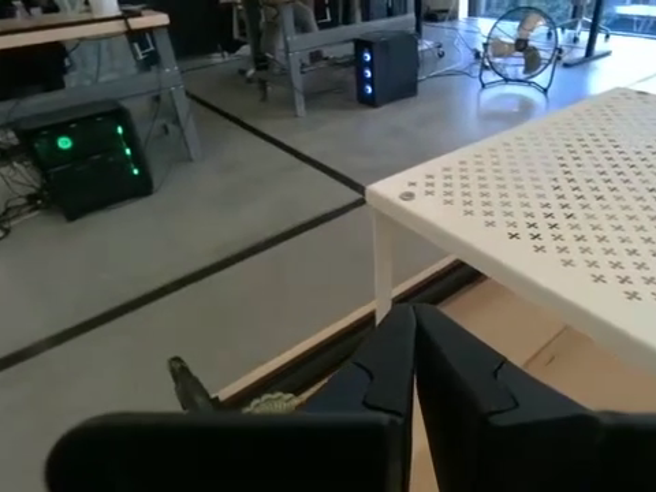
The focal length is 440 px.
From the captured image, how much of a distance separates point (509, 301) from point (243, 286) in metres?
1.52

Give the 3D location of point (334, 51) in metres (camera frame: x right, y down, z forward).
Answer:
(0.059, -1.626, 3.713)

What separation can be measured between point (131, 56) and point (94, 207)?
103.4 cm

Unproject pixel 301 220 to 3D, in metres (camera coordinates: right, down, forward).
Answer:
(-0.125, -0.125, 2.214)

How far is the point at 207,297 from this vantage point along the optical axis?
1.81 metres

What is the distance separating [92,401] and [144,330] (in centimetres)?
30.5

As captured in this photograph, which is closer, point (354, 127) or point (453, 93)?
point (354, 127)

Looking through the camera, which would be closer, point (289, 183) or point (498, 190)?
point (498, 190)

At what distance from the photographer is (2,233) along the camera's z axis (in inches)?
93.68

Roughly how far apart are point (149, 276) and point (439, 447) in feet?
6.72

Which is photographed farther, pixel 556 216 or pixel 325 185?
pixel 325 185

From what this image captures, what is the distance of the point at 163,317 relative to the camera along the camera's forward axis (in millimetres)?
1743

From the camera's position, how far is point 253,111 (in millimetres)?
3684

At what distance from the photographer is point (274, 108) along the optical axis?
3710 mm

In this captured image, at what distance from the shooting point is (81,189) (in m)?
2.44

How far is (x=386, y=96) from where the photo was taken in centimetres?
351.7

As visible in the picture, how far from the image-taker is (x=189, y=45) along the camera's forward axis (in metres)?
4.60

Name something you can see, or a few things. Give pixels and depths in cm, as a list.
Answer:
- shelf leg [381,267]: 33.8 cm
